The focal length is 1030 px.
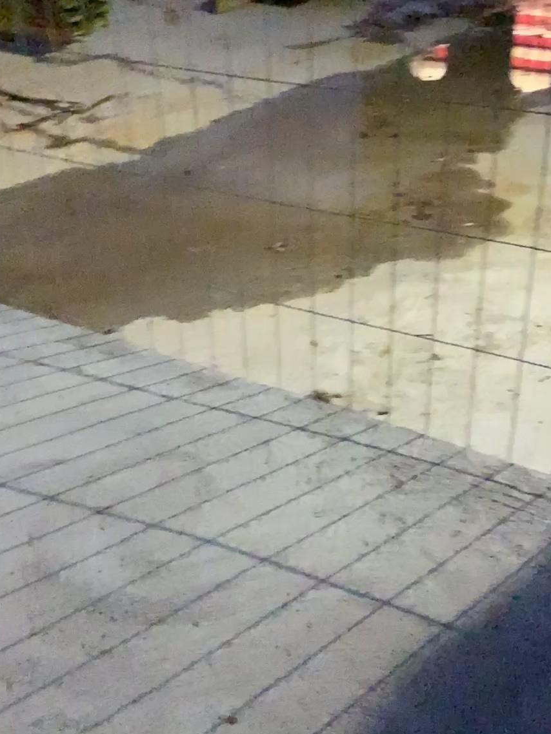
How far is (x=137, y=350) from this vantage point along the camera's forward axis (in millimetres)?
2921

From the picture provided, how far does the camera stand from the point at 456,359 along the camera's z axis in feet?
10.5

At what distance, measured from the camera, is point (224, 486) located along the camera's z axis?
231 cm

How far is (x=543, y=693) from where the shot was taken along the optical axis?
1775 mm

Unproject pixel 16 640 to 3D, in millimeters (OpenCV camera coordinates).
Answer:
(-489, 516, 1947)

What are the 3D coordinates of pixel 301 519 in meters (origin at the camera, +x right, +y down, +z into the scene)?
(0.06, 0.33, 2.20)

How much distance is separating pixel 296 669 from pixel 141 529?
0.51m

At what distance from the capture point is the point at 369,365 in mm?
3194

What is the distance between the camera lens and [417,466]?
7.64ft

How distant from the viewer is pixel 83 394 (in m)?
2.66

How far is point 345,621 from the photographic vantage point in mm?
1946

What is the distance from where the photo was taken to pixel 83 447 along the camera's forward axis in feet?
8.10

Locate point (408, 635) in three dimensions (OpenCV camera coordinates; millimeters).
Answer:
(243, 493, 1905)
